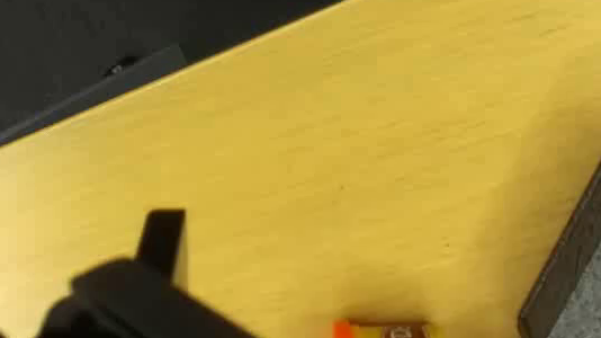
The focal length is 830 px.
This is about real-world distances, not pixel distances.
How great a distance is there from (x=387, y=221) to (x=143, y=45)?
864mm

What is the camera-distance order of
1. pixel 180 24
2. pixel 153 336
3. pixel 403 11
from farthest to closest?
pixel 180 24, pixel 403 11, pixel 153 336

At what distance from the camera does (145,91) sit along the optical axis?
0.437 m

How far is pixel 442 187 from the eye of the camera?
1.434ft

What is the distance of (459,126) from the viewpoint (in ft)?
1.405

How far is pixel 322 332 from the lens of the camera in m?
0.463

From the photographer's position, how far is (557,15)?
0.413m

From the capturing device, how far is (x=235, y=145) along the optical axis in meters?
0.439

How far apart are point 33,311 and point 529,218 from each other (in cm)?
28.1

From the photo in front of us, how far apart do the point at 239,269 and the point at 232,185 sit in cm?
4.8

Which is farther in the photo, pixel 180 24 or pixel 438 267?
pixel 180 24

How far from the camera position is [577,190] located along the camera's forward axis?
0.433 m

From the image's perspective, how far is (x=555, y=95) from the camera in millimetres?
422

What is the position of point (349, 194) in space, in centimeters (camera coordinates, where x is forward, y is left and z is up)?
(44.1, -2.5, -1.3)

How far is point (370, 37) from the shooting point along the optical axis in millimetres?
421

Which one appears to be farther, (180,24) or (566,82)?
(180,24)

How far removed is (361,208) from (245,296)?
8.2cm

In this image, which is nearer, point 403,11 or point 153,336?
point 153,336

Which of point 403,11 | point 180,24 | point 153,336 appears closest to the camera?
point 153,336

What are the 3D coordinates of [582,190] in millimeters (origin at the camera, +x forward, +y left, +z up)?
(433, -144, -11)

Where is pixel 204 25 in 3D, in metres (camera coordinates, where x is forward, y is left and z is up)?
(1.215, 0.144, 0.214)

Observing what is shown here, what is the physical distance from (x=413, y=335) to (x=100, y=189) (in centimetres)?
18.4

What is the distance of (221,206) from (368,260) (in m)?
0.085
